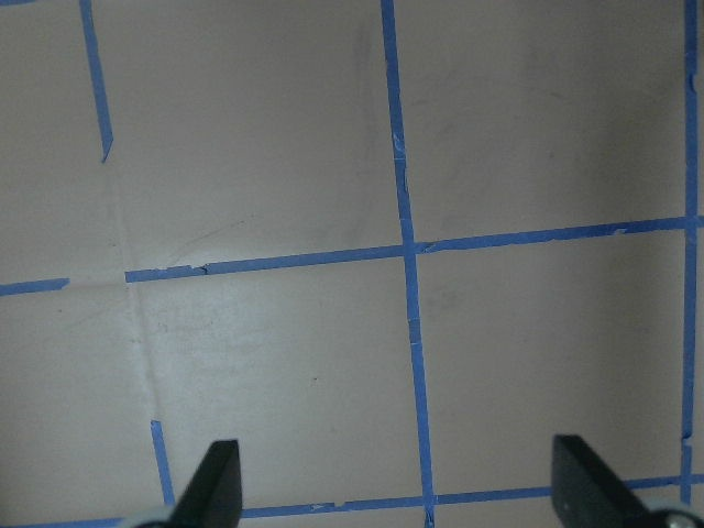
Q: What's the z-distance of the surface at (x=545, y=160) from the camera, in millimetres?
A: 425
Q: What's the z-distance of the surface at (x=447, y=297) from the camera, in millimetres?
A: 448
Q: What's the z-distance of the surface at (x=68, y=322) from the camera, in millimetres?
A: 462
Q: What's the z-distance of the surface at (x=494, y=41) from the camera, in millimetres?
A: 410
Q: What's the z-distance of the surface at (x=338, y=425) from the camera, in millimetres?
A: 472
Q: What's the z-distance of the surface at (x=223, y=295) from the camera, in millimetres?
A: 453
